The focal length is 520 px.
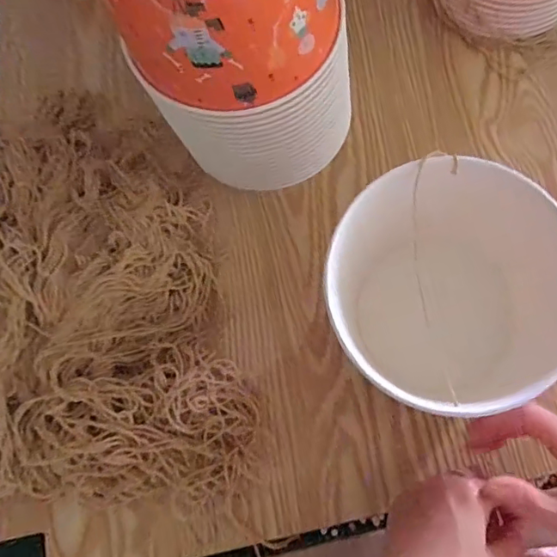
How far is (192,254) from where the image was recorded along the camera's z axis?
18.46 inches

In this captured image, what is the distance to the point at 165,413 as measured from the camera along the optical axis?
0.423 meters

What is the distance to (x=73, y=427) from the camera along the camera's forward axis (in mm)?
432

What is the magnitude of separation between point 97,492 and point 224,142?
0.964 ft

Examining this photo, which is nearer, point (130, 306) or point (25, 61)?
point (130, 306)

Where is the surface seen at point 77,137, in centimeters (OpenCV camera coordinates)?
(-17.9, -13.4, 51.0)

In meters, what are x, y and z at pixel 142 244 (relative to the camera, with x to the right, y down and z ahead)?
(-0.107, -0.031, 0.454)

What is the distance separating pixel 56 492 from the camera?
0.453 metres

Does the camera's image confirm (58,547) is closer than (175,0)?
No

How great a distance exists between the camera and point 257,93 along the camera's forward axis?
1.146ft

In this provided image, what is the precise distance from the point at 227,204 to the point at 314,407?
0.647 ft

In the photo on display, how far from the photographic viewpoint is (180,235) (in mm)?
470

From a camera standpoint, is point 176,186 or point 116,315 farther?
point 176,186

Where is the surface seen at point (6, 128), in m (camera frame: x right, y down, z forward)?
(-0.253, -0.147, 0.538)

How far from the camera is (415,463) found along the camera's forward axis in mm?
416

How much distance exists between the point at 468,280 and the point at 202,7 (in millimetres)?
288

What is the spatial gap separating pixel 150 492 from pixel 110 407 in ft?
0.245

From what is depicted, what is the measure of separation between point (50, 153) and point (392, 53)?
337 mm

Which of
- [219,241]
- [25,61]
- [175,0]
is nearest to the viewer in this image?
[175,0]

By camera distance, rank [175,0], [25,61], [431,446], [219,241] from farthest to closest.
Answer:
[25,61] > [219,241] > [431,446] > [175,0]

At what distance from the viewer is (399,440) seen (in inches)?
16.61

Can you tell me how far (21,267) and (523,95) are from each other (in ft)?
1.542

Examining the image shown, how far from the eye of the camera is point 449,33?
1.637ft
